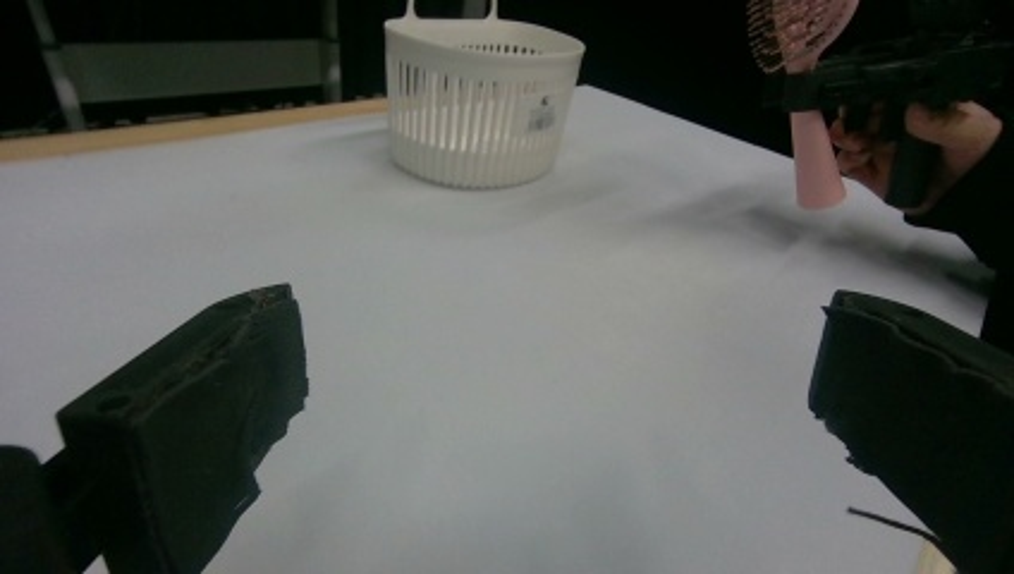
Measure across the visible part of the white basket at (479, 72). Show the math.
Actual size ≈ 13.6 cm
Edge pixels: (388, 94), (570, 94)
Size in the image = 570 − 388 = 182 px
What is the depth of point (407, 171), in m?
0.41
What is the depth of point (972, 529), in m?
0.07
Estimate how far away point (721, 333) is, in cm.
29.5
